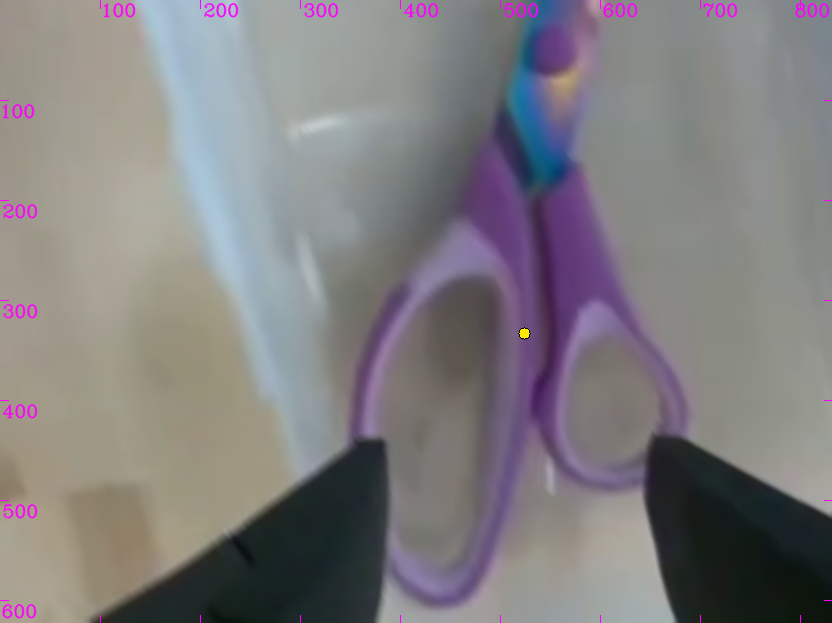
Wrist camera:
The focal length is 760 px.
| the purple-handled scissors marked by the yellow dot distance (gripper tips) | 2.7 inches |
